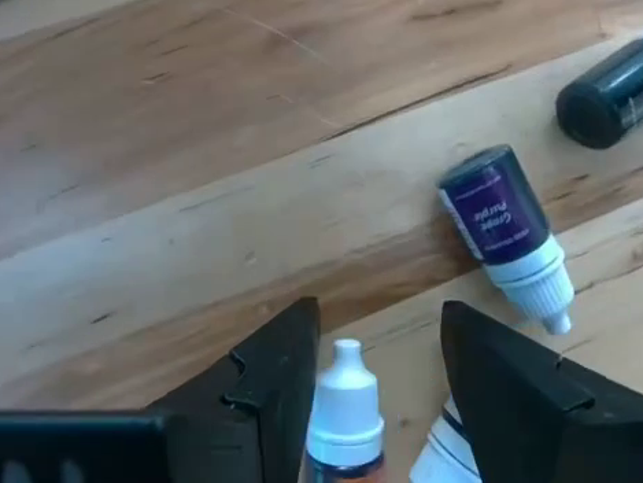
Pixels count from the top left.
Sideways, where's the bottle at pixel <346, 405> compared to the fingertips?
left by 1.0 centimeters
